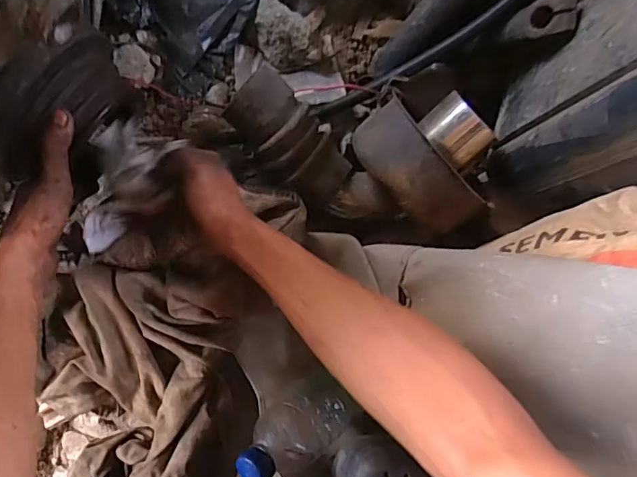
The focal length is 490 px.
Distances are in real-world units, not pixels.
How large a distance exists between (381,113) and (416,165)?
0.257 ft

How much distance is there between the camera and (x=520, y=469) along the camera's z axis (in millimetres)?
279

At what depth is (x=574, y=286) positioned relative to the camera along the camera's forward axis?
0.398 metres

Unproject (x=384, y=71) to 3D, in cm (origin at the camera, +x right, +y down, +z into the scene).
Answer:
(7.3, -20.4, 66.0)

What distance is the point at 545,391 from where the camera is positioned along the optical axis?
418mm

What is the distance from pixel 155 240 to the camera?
19.43 inches

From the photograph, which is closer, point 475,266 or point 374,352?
point 374,352

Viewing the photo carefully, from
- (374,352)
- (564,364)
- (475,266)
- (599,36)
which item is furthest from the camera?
(599,36)

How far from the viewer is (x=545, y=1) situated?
58.7cm

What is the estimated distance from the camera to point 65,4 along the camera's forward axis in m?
0.192

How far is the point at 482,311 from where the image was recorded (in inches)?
17.59

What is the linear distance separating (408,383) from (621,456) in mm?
198

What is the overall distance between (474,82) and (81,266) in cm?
55.9

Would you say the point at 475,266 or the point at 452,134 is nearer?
the point at 475,266

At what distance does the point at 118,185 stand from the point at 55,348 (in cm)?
19.8

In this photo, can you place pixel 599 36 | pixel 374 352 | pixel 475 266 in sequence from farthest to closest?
pixel 599 36, pixel 475 266, pixel 374 352

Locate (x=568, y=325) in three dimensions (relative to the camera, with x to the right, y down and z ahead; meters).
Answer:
(0.179, 0.068, 0.399)

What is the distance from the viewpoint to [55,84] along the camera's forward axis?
375 mm

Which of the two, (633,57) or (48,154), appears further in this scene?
(633,57)

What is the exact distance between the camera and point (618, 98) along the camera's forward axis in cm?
49.0

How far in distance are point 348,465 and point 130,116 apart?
439 millimetres

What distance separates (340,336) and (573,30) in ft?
1.415

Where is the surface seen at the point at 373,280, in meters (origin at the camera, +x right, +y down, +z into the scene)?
(0.058, 0.052, 0.591)
